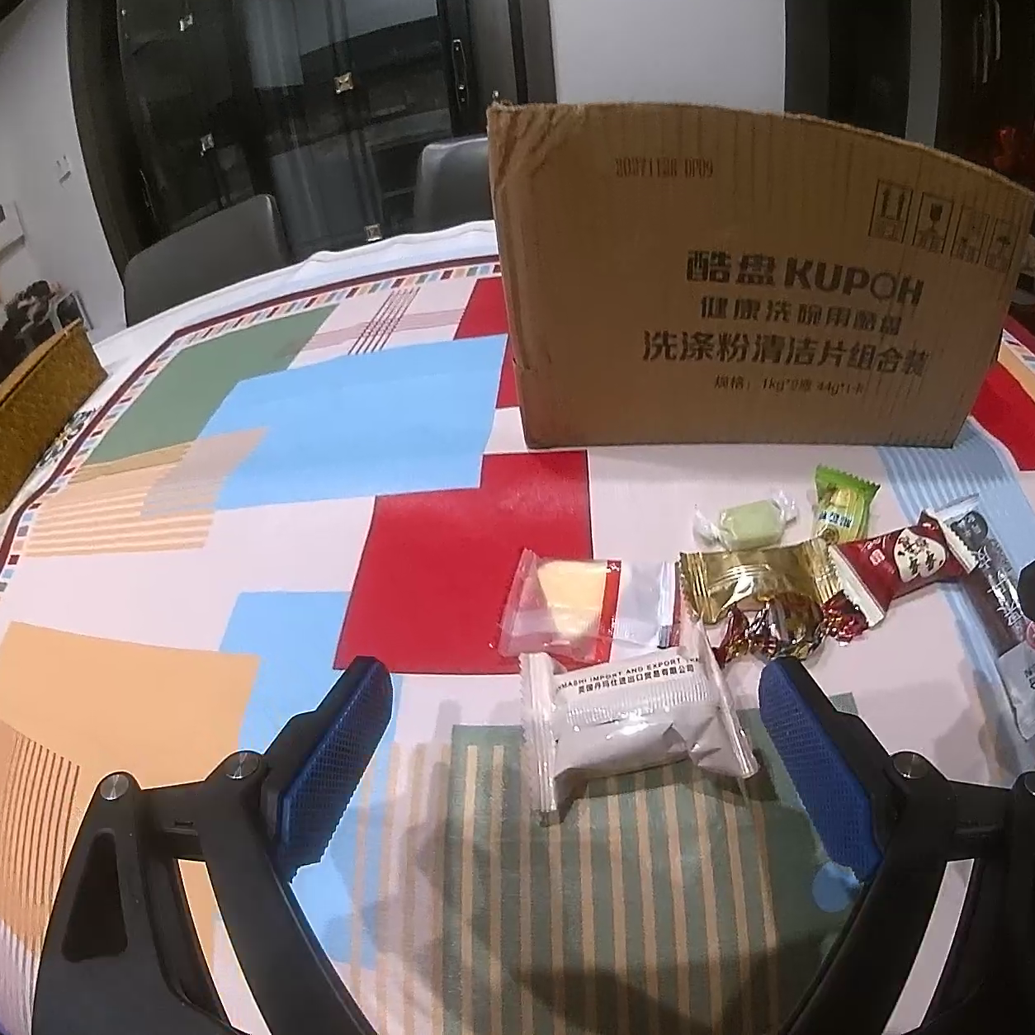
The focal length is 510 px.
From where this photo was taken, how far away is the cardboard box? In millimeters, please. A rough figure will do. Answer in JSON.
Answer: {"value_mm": 165}
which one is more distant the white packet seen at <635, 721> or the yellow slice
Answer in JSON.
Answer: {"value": "yellow slice"}
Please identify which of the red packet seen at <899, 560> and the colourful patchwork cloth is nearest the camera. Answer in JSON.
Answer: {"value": "red packet"}
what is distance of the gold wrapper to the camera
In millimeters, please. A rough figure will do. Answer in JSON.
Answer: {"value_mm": 168}
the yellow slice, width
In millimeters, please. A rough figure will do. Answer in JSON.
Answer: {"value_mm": 20}
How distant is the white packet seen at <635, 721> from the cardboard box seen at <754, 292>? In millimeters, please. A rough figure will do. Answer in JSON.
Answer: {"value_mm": 151}
